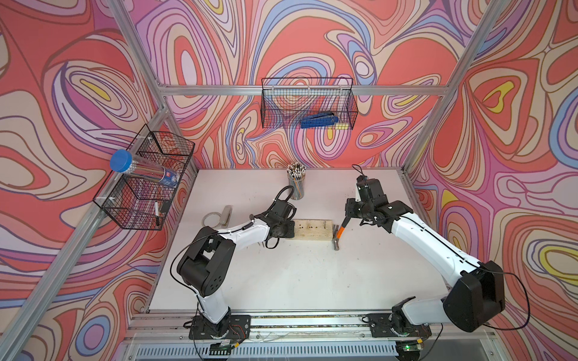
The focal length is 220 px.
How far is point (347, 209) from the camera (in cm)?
74.6
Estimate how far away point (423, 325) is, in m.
0.746
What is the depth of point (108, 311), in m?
0.676
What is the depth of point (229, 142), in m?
1.132
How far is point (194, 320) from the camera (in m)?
0.755
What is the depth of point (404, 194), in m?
1.126
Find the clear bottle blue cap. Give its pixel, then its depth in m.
(122, 160), 0.630 m
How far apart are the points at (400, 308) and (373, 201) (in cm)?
33.4
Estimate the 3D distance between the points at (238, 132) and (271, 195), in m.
0.351
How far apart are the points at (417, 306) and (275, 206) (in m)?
0.495
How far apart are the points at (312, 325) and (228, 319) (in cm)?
29.7
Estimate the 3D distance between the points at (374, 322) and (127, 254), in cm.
87.7
